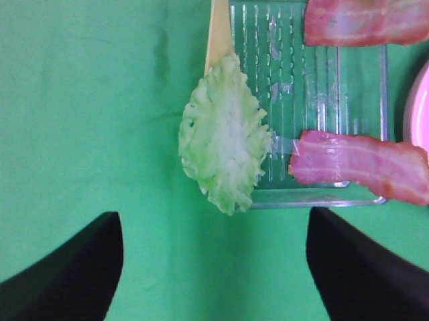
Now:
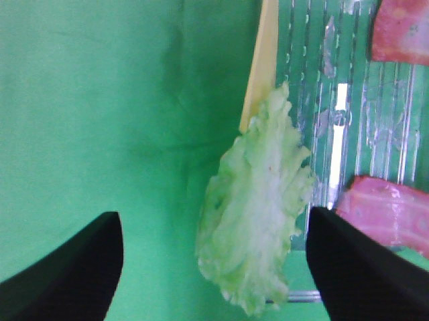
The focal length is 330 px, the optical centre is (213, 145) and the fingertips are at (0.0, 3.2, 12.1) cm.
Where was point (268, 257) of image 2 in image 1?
[236, 179]
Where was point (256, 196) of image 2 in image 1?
[221, 128]
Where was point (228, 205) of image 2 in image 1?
[199, 127]
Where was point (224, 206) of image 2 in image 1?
[197, 127]
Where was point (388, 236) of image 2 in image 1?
[333, 175]
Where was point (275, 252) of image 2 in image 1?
[242, 179]
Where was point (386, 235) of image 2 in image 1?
[332, 174]
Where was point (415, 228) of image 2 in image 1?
[351, 165]
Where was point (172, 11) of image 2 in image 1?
[159, 18]
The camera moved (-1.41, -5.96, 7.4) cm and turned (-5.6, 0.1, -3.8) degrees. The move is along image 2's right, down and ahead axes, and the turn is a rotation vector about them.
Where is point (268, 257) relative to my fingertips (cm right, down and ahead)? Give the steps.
Same point in image 1: (236, 179)
Lens distortion: small
Corrected for the turn = (236, 179) rotated by (5.6, -0.1, 3.8) degrees = (234, 148)
Disparity in y = 148 − 257 = -109 px
Pixels from centre = 148 − 145 = 3 px
Depth = (focal length × move down − pixels from centre × move ahead) / disparity = (330 × (-5.96) − 3 × 7.4) / (-109) = (-1966.8 − 22.2) / (-109) = -1989 / (-109) = 18.2 cm
Right of the camera = (x − centre x) × depth / focal length = (268 − 213) × 18.2 / 330 = 3.0 cm
Down from the camera = (y − centre y) × depth / focal length = (257 − 145) × 18.2 / 330 = 6.2 cm
From the fingertips = (right, down, depth) − fingertips = (3.0, 6.2, 18.2) − (0.0, 3.2, 12.1) = (3.0, 3.0, 6.1) cm
Is that point where the fingertips would close? no
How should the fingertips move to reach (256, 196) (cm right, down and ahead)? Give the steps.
Same point in image 1: (221, 128)
Lens distortion: small
Corrected for the turn = (221, 128) rotated by (5.6, -0.1, 3.8) degrees = (223, 96)
Disparity in y = 96 − 196 = -100 px
Pixels from centre = 96 − 145 = -49 px
Depth = (focal length × move down − pixels from centre × move ahead) / disparity = (330 × (-5.96) − (-49) × 7.4) / (-100) = (-1966.8 − (-362.6)) / (-100) = -1604.2 / (-100) = 16.0 cm
Right of the camera = (x − centre x) × depth / focal length = (256 − 213) × 16.0 / 330 = 2.1 cm
Down from the camera = (y − centre y) × depth / focal length = (196 − 145) × 16.0 / 330 = 2.5 cm
From the fingertips = (right, down, depth) − fingertips = (2.1, 2.5, 16.0) − (0.0, 3.2, 12.1) = (2.1, -0.7, 3.9) cm
Is that point where the fingertips would close? no
